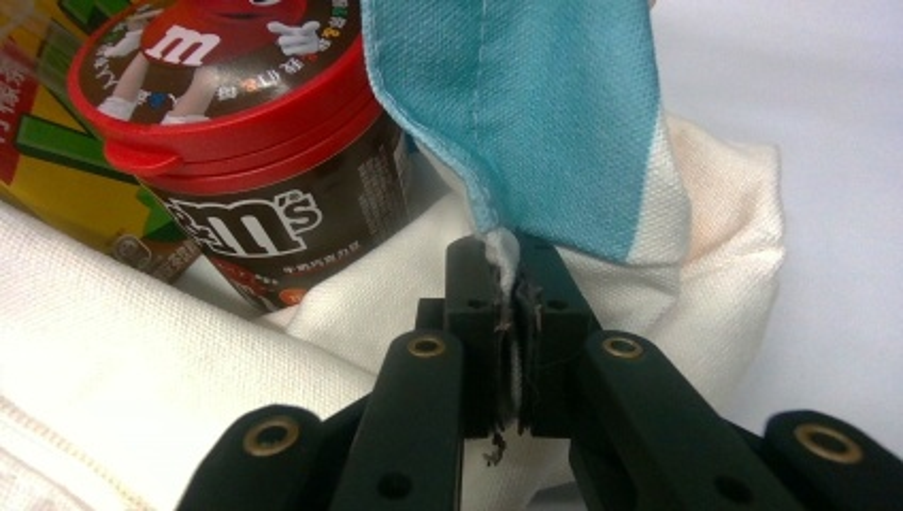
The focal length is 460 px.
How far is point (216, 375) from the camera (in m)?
0.104
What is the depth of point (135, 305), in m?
0.106
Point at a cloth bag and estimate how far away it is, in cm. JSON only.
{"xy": [137, 367], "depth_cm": 10.5}
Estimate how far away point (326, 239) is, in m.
0.110
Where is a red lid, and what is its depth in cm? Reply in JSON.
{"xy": [239, 69], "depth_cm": 8.5}
